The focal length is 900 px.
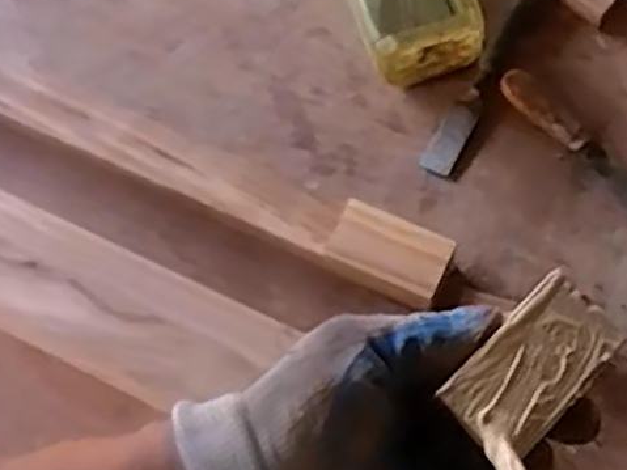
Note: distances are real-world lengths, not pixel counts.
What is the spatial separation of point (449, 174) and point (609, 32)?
178 mm

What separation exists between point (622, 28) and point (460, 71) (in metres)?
0.14

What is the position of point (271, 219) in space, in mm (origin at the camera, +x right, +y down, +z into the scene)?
(-29, -12, 653)

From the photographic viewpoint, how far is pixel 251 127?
724mm

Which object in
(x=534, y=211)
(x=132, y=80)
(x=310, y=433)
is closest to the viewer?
(x=310, y=433)

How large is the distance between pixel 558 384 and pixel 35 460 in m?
0.22

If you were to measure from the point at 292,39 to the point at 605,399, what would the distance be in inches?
14.91

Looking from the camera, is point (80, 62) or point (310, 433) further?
point (80, 62)

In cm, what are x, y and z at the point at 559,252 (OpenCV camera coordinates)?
(18.3, 1.3, 65.4)

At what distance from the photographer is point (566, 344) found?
0.39 m

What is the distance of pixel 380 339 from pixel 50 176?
1.432 feet

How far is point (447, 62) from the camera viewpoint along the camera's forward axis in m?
0.70

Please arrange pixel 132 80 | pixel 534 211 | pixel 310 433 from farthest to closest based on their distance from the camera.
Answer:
1. pixel 132 80
2. pixel 534 211
3. pixel 310 433

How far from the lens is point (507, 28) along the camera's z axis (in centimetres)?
70.4

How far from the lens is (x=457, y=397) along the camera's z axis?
382 millimetres

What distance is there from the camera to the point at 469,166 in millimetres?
689

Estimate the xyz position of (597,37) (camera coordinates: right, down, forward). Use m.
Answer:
(0.230, -0.160, 0.699)

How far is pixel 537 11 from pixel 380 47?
0.15 meters

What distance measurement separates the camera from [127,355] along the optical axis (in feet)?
1.95

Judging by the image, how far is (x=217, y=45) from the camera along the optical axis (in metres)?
0.75

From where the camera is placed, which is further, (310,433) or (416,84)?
(416,84)

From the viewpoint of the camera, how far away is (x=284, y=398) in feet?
1.24
